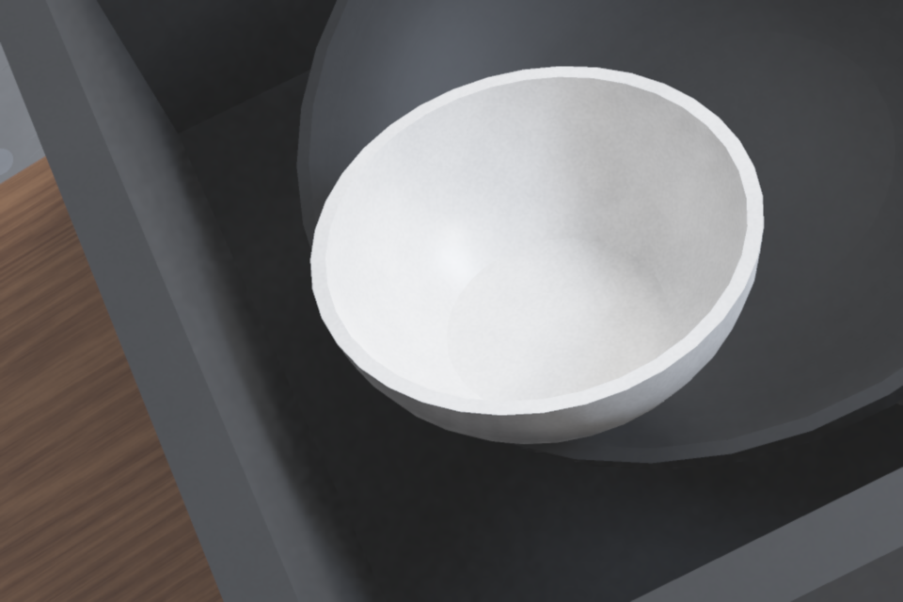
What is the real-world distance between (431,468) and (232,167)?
0.365ft

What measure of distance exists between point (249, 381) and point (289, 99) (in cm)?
16.5

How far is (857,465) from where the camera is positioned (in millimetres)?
478

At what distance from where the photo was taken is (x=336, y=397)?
51.3 cm

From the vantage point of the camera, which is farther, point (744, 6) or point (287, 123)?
point (287, 123)

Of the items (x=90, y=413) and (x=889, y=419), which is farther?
(x=90, y=413)

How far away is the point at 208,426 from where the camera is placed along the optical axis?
32.8 centimetres

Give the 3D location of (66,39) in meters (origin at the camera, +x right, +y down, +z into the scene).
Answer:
(-0.075, -0.051, 0.376)

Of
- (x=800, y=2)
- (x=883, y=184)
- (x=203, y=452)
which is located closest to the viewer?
(x=203, y=452)

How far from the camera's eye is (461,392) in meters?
0.395

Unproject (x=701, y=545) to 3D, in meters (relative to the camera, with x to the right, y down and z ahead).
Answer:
(0.061, 0.060, 0.477)

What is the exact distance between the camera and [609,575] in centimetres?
47.8

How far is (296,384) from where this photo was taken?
517mm

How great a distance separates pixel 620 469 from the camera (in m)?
0.489

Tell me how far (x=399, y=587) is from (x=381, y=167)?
0.128m

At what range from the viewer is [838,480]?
0.477 m

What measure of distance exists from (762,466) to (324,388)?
0.117m

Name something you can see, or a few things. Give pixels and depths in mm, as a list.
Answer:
- bowl [540, 252]: 418 mm
